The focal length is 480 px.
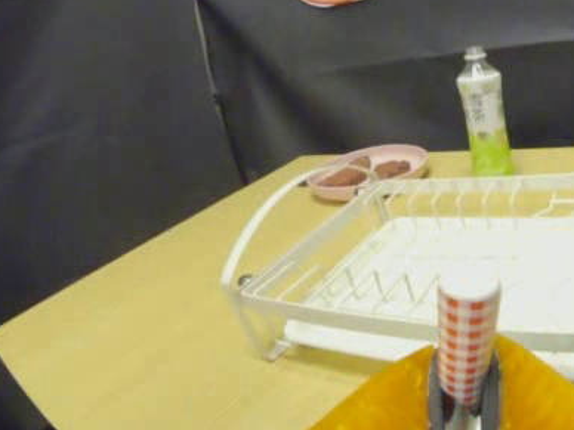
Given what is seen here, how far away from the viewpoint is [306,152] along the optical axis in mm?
1124

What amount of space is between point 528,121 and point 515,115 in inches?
1.12

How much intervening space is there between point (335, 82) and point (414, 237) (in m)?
0.617

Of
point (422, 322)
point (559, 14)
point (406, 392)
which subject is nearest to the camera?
point (406, 392)

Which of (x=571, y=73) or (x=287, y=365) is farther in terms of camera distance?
(x=571, y=73)

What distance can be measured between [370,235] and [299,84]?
0.651m

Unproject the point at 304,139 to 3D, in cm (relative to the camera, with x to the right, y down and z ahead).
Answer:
(3.7, -20.1, 111.7)

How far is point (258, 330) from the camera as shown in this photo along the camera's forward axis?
1.354 ft

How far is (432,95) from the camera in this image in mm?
873

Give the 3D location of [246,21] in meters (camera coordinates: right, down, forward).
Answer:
(-0.125, -0.501, 1.034)

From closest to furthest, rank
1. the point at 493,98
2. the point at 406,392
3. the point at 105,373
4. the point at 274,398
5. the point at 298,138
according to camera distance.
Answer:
the point at 406,392 → the point at 274,398 → the point at 105,373 → the point at 493,98 → the point at 298,138

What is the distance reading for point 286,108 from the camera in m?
1.105

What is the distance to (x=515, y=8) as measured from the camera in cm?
70.0

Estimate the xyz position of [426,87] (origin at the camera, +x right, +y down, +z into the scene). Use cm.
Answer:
(26.6, -28.6, 87.3)

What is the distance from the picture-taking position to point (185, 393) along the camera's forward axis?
0.357m

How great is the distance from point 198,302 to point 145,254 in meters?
0.220

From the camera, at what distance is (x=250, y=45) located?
1054mm

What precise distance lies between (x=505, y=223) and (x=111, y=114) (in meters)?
0.841

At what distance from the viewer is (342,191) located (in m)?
0.696

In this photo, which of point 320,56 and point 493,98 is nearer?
point 493,98

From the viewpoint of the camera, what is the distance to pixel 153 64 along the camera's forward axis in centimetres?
101.7

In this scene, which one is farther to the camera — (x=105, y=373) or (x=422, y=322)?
(x=105, y=373)

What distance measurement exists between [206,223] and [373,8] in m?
0.579
